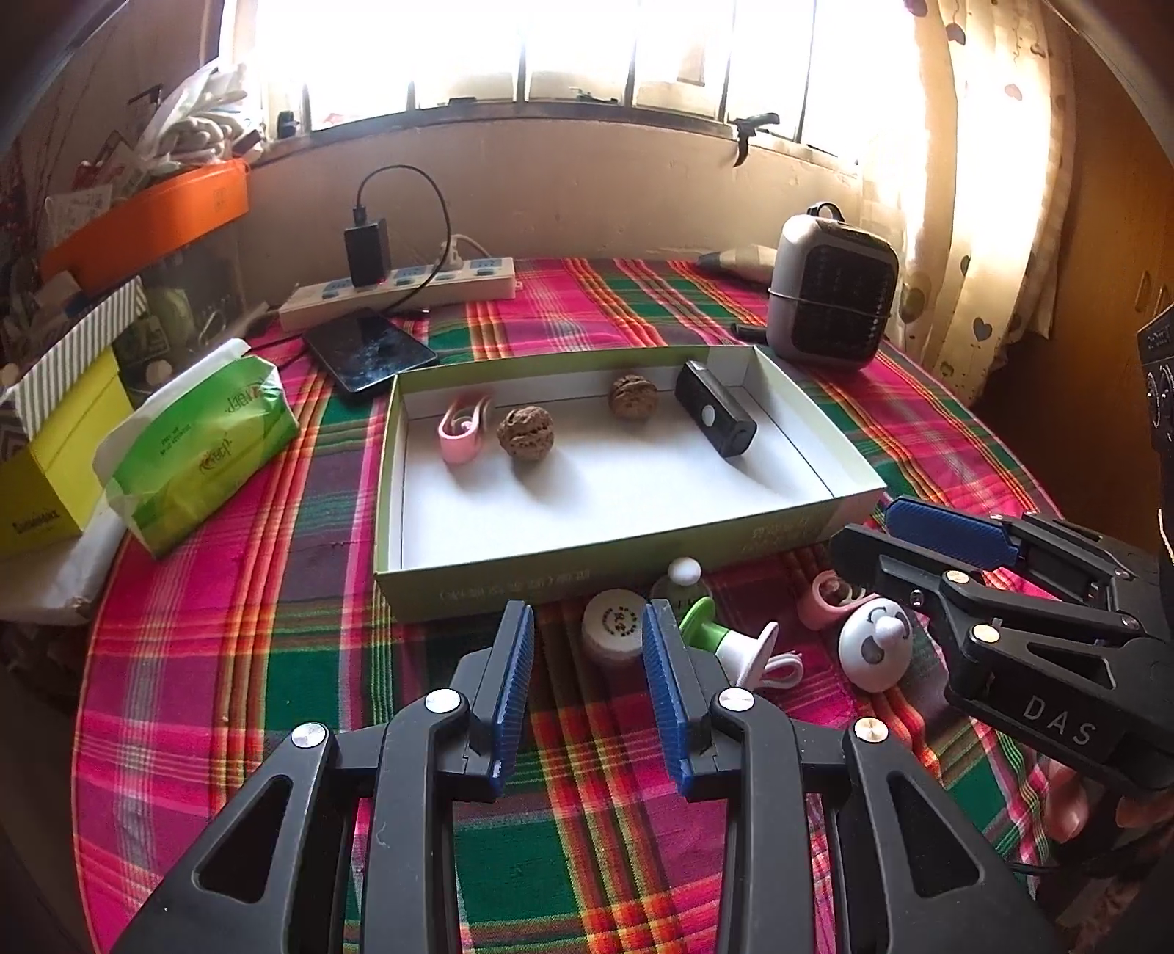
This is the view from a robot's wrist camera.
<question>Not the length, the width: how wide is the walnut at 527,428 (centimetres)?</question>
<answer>2.9 cm.</answer>
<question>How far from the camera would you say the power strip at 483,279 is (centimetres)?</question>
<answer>39.6 cm.</answer>
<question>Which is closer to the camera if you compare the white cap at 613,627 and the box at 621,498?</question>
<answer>The white cap.</answer>
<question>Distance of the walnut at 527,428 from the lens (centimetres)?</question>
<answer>22.6 cm.</answer>
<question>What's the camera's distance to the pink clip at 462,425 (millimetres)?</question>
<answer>237 mm.</answer>
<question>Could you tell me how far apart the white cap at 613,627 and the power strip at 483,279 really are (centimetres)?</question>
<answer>36.8 cm.</answer>
